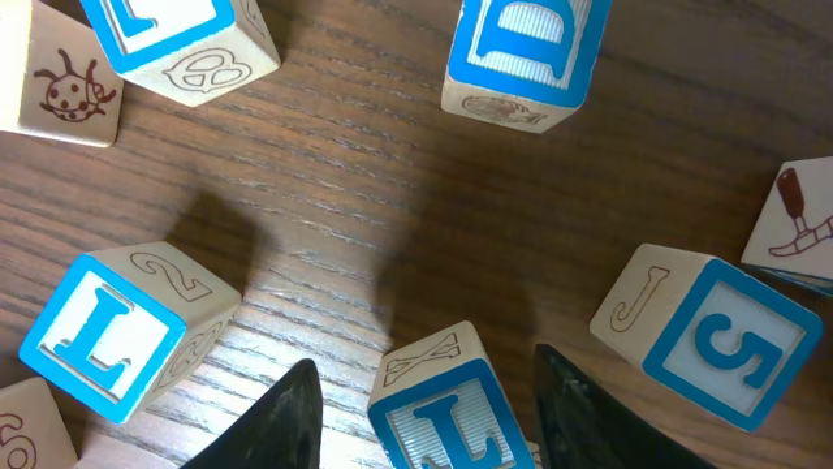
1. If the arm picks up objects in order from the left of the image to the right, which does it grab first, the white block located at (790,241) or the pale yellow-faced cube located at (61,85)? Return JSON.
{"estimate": "the pale yellow-faced cube"}
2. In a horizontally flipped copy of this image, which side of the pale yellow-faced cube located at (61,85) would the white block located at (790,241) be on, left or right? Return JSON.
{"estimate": "left"}
